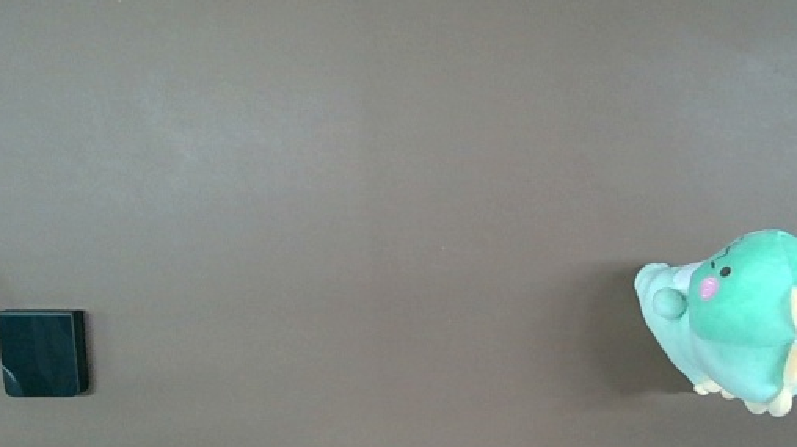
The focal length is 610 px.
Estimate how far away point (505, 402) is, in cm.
59.7
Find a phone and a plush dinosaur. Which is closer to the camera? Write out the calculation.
Phone: pixel (43, 352), depth ≈ 57.2 cm
Plush dinosaur: pixel (746, 317), depth ≈ 41.3 cm
Compare the depths: 41.3 < 57.2
Closer: plush dinosaur
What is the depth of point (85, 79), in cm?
55.5
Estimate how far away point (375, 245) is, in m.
0.577
